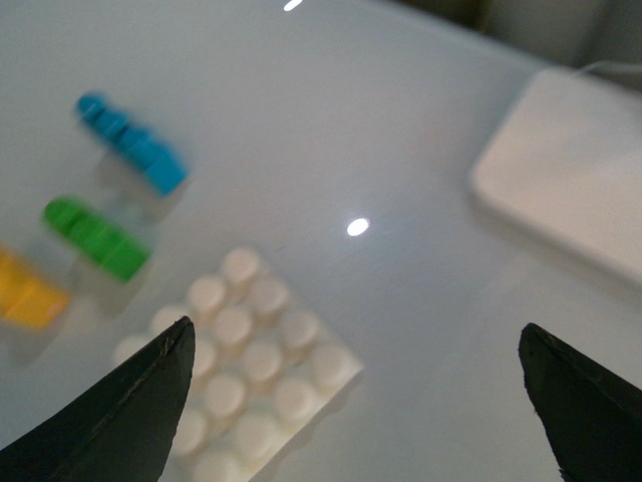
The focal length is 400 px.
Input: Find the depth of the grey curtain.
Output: No grey curtain in view, so I can't say.
Input: I want to know how far the yellow block is from the camera.
Output: Around 291mm.
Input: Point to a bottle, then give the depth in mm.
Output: I can't tell, because I don't see any bottle.
